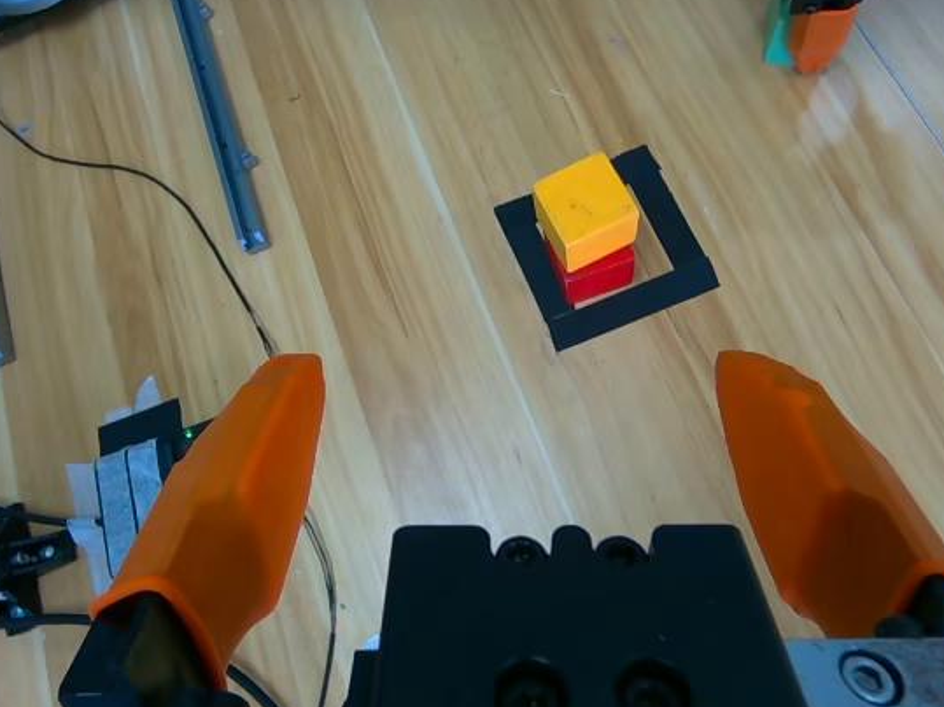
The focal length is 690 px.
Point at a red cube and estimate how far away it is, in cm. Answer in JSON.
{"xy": [612, 272], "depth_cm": 37.7}
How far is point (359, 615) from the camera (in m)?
0.378
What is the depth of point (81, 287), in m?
0.459
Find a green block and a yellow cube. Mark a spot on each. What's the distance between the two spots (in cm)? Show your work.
Green block: at (776, 34), depth ≈ 40.1 cm
Yellow cube: at (585, 205), depth ≈ 33.5 cm
Offset in the image plane ≈ 16.8 cm
Depth offset = 40.1 − 33.5 = 6.6 cm
Straight-line distance = √(offset in the image plane² + depth offset²) = √(16.8² + 6.6²) = 18.0 cm
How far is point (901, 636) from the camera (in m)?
0.082
